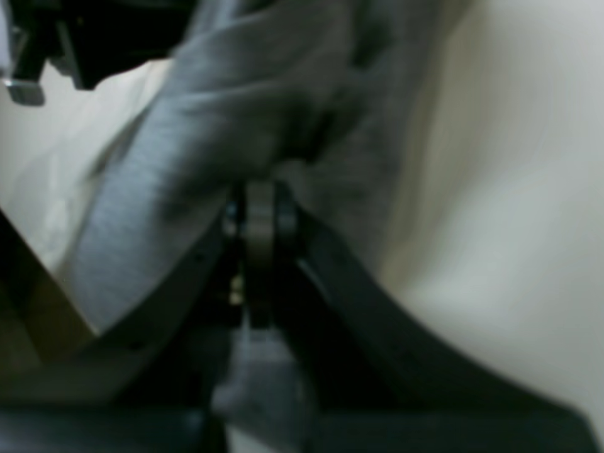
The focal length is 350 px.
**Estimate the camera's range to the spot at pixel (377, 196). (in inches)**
6.2 inches

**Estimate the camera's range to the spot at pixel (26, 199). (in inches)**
13.7 inches

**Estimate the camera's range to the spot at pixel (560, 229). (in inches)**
5.0 inches

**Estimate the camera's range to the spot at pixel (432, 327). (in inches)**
5.5 inches

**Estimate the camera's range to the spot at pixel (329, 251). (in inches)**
3.4 inches

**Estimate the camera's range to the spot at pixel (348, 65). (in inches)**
6.6 inches

